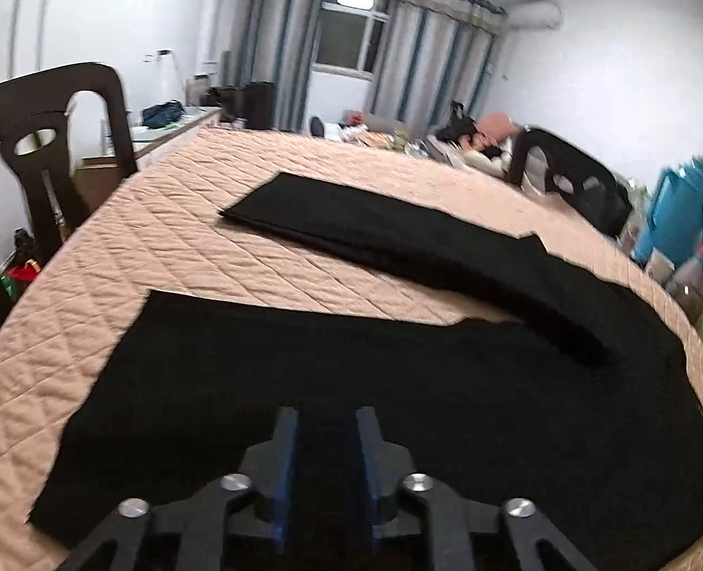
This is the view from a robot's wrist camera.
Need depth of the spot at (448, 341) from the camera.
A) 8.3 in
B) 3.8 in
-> A
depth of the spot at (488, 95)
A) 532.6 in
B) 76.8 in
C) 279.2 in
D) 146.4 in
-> D
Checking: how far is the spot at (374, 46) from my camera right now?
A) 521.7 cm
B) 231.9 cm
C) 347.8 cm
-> C
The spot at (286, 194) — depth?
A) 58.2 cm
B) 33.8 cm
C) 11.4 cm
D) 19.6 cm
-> B
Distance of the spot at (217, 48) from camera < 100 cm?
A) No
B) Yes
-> A
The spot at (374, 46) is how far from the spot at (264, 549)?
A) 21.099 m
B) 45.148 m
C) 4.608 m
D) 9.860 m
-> C
